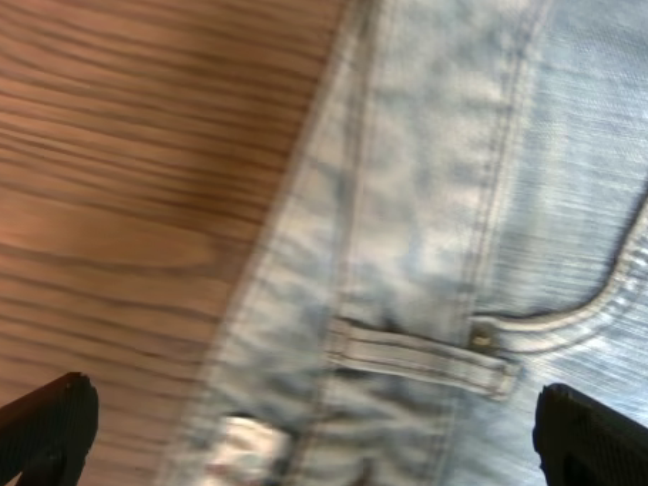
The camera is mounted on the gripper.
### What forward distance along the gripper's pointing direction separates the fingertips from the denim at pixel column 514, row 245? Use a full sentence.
The along-axis distance from the fingertips to the denim at pixel column 514, row 245 works out to 5.2 centimetres.

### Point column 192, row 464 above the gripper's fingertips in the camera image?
No.

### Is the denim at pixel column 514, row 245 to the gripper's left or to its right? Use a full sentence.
With respect to the fingers, the denim at pixel column 514, row 245 is located on the right.

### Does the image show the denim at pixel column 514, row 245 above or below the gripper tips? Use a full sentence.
The denim at pixel column 514, row 245 appears above the gripper tips in the image.

